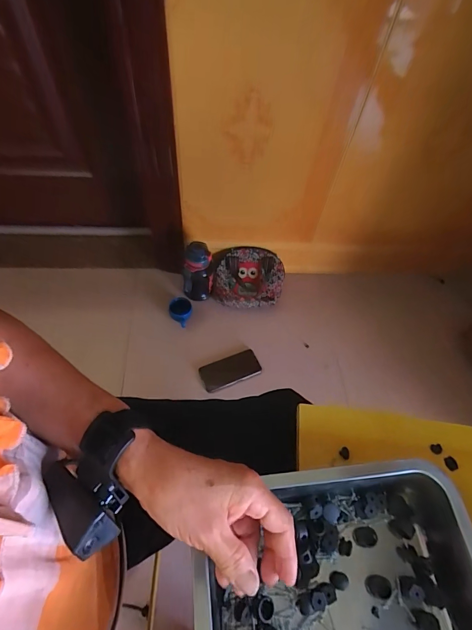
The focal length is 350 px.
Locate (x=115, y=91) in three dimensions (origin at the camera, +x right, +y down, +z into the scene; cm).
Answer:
(-33.2, -61.7, 95.9)

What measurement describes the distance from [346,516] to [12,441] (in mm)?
297

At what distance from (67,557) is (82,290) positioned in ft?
2.985

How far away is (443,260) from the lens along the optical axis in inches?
42.50

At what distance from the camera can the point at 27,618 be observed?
9.12 inches

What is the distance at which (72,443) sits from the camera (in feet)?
0.874

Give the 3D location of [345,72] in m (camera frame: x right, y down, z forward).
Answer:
(0.241, -0.532, 0.762)

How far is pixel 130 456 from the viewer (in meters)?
0.243

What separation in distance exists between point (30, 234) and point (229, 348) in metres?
0.794

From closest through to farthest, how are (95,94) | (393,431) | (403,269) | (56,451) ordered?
(56,451) < (393,431) < (95,94) < (403,269)

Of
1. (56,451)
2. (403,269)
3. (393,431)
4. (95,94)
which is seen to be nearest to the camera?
(56,451)

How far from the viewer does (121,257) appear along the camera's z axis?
122.8cm

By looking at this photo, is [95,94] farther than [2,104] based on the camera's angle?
Yes

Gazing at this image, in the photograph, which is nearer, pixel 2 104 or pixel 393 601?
pixel 393 601

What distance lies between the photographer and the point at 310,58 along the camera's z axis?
0.624 metres

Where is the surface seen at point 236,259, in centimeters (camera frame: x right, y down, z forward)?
(0.1, -16.7, 103.8)

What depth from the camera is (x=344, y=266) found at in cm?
113.6

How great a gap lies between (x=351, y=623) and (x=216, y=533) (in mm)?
177

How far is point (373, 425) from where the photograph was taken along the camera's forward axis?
1.270 feet

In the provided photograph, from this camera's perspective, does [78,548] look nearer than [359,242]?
Yes

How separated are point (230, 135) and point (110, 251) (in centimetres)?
64.4

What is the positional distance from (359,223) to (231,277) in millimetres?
417

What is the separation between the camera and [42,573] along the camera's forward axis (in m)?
0.239
